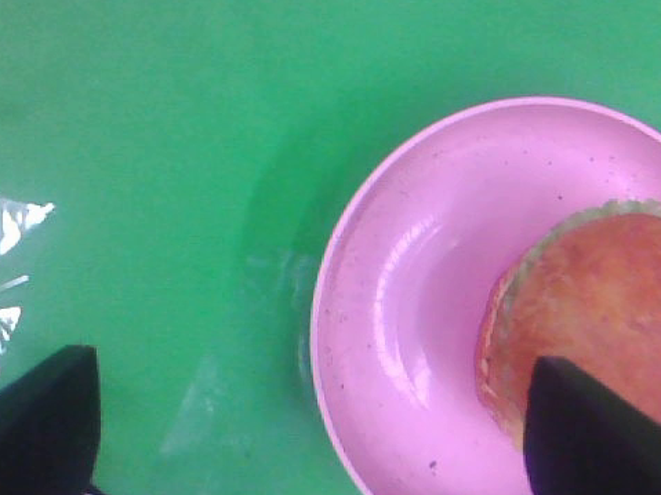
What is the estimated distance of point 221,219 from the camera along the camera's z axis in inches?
12.35

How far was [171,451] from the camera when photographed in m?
0.31

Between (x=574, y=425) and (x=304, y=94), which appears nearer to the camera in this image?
(x=574, y=425)

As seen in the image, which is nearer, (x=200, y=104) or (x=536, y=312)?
(x=536, y=312)

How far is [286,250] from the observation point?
0.32 m

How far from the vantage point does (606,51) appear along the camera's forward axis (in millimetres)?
346

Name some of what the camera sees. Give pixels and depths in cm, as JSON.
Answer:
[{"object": "round pink plate", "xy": [418, 287], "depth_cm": 32.0}, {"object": "burger", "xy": [632, 321], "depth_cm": 23.4}]

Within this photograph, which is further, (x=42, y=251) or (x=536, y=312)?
(x=42, y=251)

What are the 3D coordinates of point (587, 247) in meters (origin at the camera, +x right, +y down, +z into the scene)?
(0.094, 0.000, 0.257)

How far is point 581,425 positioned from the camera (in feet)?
0.36

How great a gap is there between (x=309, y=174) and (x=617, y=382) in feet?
0.52

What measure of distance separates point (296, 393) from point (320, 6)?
182 millimetres

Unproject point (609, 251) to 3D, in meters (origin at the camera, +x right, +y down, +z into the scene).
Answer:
(0.100, 0.001, 0.251)

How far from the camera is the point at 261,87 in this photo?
320mm

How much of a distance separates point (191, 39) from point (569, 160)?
18.7 cm

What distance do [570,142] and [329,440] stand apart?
177 millimetres

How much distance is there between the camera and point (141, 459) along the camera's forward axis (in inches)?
11.98

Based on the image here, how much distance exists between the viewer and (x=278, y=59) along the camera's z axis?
1.055 ft
